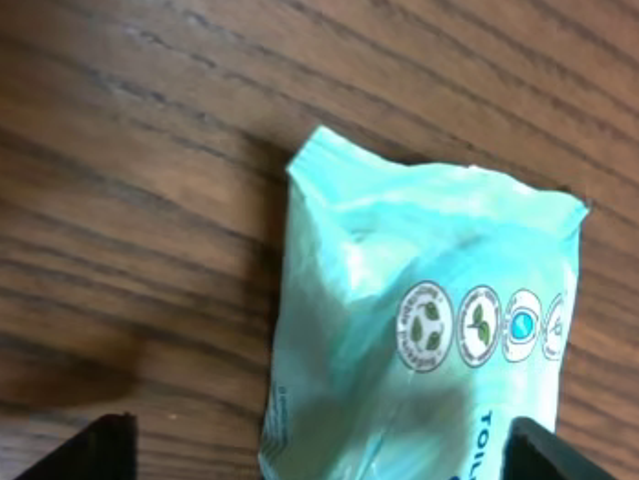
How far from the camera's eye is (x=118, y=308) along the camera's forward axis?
0.335ft

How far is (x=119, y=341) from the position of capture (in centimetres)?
10.4

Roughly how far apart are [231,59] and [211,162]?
0.057 feet

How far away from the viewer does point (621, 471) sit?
0.645 feet

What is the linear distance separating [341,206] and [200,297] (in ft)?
0.101

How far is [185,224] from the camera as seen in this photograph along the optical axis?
0.103 meters

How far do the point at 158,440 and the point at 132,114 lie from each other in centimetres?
6.1

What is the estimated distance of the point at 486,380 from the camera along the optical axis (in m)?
0.106

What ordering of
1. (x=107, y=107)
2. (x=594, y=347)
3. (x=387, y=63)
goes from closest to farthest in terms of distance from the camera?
1. (x=107, y=107)
2. (x=387, y=63)
3. (x=594, y=347)

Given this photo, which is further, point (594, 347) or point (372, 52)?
point (594, 347)

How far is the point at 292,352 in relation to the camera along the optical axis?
0.111 m

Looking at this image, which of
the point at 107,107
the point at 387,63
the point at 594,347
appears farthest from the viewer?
the point at 594,347

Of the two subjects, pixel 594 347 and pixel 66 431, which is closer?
pixel 66 431

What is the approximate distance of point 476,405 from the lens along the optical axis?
0.106 m

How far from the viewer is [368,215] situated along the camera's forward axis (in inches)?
4.18

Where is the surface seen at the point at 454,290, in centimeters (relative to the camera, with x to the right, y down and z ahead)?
(2.4, 0.9, 10.5)

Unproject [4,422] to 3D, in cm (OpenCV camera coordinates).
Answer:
(-5.3, 3.1, 9.9)

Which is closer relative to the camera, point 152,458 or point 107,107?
point 107,107

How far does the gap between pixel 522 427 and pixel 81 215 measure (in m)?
0.076

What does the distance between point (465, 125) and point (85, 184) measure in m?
0.076

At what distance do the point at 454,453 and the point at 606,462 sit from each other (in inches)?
4.50

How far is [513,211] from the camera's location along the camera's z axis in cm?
12.4

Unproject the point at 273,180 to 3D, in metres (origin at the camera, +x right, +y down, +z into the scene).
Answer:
(-0.008, -0.011, 0.108)
